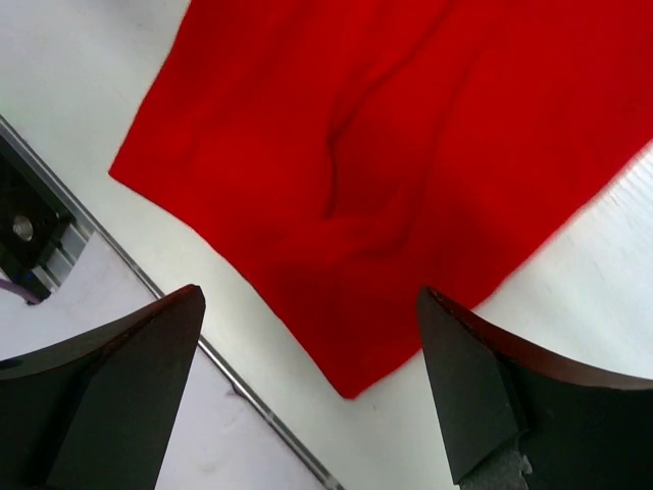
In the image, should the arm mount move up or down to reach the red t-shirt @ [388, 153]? up
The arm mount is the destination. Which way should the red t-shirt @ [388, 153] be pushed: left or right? left
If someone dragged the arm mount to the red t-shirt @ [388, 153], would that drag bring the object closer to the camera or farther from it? closer
